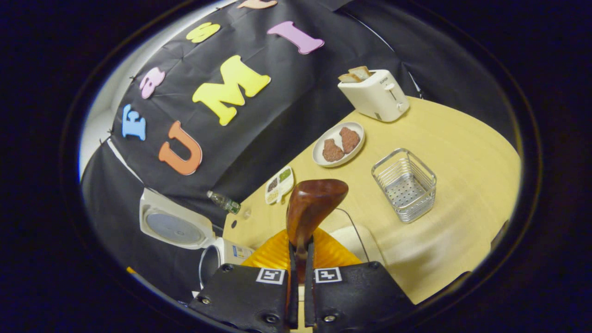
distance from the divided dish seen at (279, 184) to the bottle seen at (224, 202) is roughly 25.7cm
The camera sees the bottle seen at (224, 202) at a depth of 56.8cm.
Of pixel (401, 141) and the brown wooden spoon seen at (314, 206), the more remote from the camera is pixel (401, 141).
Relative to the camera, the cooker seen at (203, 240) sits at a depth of 33.1cm.
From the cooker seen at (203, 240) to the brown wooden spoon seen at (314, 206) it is 44.6cm.
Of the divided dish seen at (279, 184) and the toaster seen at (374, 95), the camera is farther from the divided dish.
